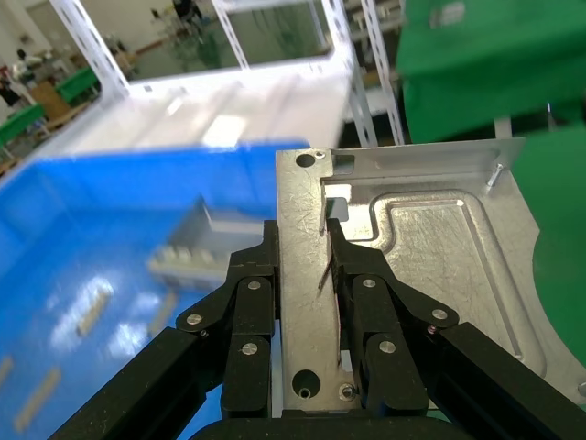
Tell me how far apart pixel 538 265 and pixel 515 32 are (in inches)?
36.82

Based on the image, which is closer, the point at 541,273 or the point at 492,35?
the point at 541,273

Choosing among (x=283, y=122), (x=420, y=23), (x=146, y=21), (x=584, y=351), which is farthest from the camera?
(x=146, y=21)

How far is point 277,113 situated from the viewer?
1.930ft

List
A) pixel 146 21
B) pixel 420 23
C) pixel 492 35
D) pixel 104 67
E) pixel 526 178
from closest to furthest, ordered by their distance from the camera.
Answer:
pixel 526 178, pixel 104 67, pixel 492 35, pixel 420 23, pixel 146 21

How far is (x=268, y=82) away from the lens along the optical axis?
69.5cm

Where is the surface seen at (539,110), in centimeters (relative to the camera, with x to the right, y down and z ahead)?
(77.7, -34.5, 128.9)

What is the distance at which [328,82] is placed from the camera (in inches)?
24.56

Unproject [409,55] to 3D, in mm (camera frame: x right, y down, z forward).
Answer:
(380, -538, 1324)

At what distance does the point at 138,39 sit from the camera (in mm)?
5787

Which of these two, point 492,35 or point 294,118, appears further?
point 492,35

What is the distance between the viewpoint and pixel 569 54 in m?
1.156

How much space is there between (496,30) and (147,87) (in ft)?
3.466

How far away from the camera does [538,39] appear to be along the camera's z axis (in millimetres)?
1150

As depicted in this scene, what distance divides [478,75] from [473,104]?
98 millimetres

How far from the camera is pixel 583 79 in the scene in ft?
3.910

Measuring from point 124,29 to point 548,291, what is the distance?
6.604 m

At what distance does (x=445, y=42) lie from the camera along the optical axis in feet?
4.310

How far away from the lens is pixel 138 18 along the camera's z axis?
5.623m

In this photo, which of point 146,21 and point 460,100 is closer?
point 460,100

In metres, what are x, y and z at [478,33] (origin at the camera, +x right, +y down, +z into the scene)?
(0.582, -0.587, 1.280)

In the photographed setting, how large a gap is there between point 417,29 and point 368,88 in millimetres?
299

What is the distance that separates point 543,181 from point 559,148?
0.094 m
